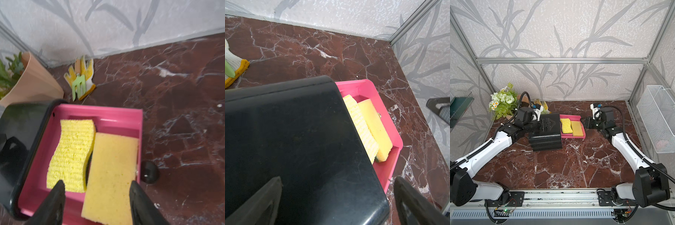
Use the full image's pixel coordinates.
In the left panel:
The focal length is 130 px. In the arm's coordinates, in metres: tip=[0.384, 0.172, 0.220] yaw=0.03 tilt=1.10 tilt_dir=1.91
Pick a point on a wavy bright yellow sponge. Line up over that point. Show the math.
Wavy bright yellow sponge: pixel (74, 152)
Going straight down, the gripper lands at: (152, 193)
Gap right in the picture ~ -0.087 m
Gap up in the picture ~ 0.053 m
Picture right, in the arm's axes = (cos(yaw), sin(yaw)) = (cos(0.03), sin(0.03)) = (1.000, 0.030)
Picture up, in the arm's axes = (-sin(yaw), cos(yaw)) = (-0.030, 1.000)
Move = gap right * picture right + gap up * picture up = -0.087 * (1.000, 0.030) + 0.053 * (-0.030, 1.000) = (-0.089, 0.050) m
Goal = tip + move = (0.384, 0.172) + (-0.089, 0.050) = (0.295, 0.222) m
Distance to move = sqrt((-0.089)**2 + 0.050**2) = 0.102 m
Lined up already (within 0.02 m)? 0.102 >= 0.02, so no
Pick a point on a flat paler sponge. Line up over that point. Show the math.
Flat paler sponge: pixel (112, 171)
Going straight down, the gripper lands at: (152, 193)
Gap right in the picture ~ -0.030 m
Gap up in the picture ~ 0.025 m
Picture right, in the arm's axes = (cos(yaw), sin(yaw)) = (cos(0.03), sin(0.03)) = (1.000, 0.030)
Picture up, in the arm's axes = (-sin(yaw), cos(yaw)) = (-0.030, 1.000)
Move = gap right * picture right + gap up * picture up = -0.030 * (1.000, 0.030) + 0.025 * (-0.030, 1.000) = (-0.031, 0.024) m
Goal = tip + move = (0.384, 0.172) + (-0.031, 0.024) = (0.353, 0.196) m
Distance to move = sqrt((-0.031)**2 + 0.024**2) = 0.039 m
Lined up already (within 0.02 m)? 0.039 >= 0.02, so no
